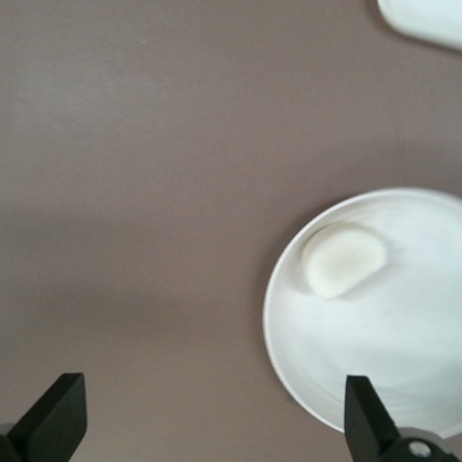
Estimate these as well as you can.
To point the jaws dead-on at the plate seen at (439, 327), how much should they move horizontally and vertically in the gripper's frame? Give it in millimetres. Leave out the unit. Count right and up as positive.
169, -29
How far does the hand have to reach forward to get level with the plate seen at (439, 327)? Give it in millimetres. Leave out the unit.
189
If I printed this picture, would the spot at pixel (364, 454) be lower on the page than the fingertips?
yes
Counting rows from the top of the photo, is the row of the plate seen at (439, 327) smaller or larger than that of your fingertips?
smaller
